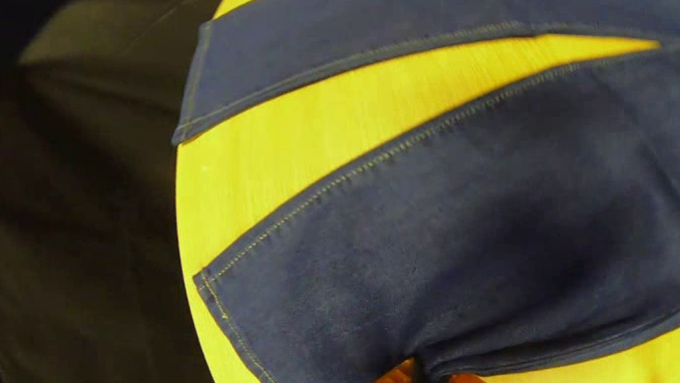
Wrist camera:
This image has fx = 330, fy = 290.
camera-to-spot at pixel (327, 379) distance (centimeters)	15
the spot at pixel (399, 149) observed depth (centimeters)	18
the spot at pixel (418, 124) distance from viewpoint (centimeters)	19
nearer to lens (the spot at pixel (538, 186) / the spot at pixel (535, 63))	spot at pixel (538, 186)
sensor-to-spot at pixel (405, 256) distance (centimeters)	16
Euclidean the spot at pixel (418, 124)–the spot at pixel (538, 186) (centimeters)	8
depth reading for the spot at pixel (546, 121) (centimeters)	16
